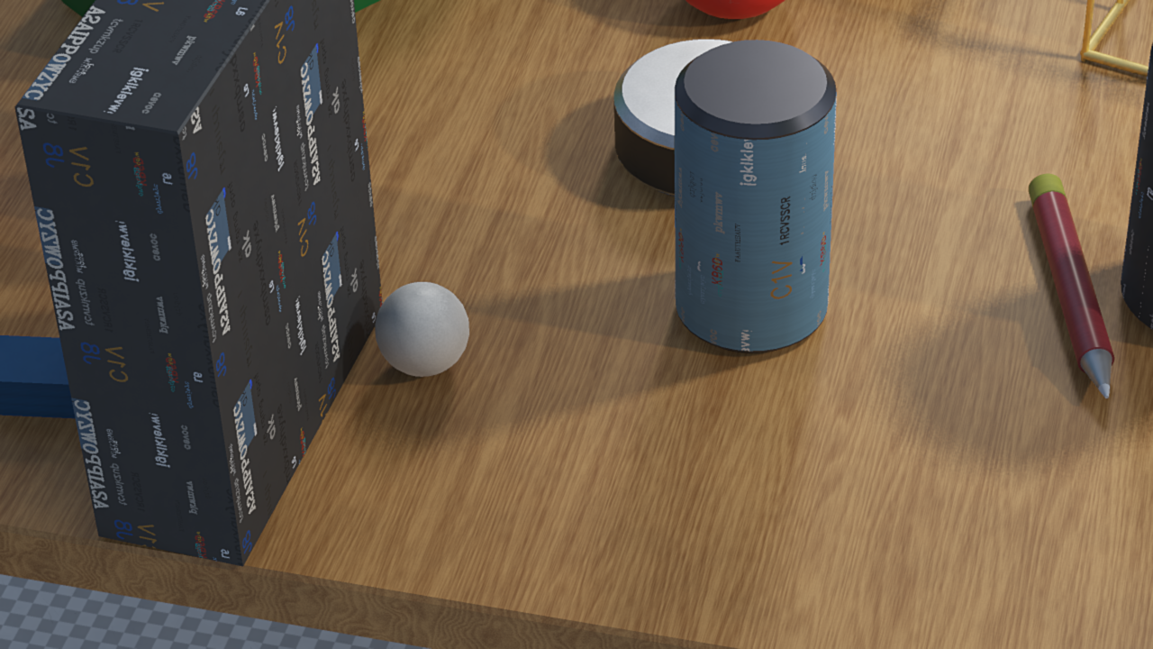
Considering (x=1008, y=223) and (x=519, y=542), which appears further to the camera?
(x=1008, y=223)

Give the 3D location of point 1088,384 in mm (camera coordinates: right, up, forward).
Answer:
(215, -25, 1185)

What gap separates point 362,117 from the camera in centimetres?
116.1

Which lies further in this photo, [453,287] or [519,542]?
[453,287]

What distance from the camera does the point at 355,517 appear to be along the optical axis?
113.7 cm

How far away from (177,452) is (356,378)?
5.24 inches

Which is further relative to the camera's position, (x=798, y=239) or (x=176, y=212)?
(x=798, y=239)

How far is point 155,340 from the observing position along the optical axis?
1.048 meters

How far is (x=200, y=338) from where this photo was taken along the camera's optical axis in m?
1.040

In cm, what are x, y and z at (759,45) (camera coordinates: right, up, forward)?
(7.6, 11.5, 116.6)

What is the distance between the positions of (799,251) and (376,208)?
0.719 feet

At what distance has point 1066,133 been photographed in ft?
4.318

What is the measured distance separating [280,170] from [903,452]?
0.282m

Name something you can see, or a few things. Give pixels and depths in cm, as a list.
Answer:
- box (203,252): 101.8 cm
- can (753,195): 114.4 cm

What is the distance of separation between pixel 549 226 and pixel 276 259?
8.32 inches

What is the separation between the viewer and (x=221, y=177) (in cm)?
102.2

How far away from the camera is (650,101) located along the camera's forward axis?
4.217 ft

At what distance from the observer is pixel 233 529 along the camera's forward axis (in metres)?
1.104
